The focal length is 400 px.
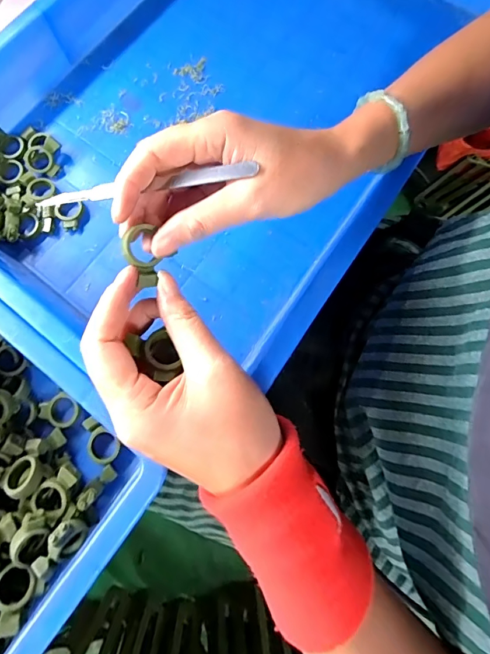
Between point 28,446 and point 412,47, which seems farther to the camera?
point 412,47

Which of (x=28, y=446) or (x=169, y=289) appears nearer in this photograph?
(x=169, y=289)

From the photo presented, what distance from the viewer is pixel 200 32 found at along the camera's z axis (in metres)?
0.39

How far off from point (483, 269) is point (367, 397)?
131mm

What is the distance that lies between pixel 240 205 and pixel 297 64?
292 mm

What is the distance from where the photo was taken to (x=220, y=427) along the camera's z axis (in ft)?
0.70

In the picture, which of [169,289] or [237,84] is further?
[237,84]

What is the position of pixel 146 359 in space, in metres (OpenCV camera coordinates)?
(-0.057, 0.015, 0.230)

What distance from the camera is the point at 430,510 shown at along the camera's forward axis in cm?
32.0

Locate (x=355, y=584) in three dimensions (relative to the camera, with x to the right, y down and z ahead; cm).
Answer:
(5.5, 12.5, 24.5)

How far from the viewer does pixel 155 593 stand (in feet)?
3.40

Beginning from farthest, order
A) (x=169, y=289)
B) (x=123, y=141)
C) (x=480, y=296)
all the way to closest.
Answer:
(x=123, y=141)
(x=480, y=296)
(x=169, y=289)

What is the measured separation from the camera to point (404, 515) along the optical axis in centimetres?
33.2

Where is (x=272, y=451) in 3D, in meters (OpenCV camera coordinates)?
(0.012, 0.058, 0.222)

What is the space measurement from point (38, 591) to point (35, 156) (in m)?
0.36

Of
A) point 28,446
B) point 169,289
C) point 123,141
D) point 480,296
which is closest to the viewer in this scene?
point 169,289

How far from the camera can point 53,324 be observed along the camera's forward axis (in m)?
0.28

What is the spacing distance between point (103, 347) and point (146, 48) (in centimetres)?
37.3

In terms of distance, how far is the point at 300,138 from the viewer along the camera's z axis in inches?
8.60

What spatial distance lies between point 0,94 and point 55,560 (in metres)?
0.40

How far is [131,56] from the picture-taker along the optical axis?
381 mm

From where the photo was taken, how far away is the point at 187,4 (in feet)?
1.28

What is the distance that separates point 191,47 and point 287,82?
0.377 ft
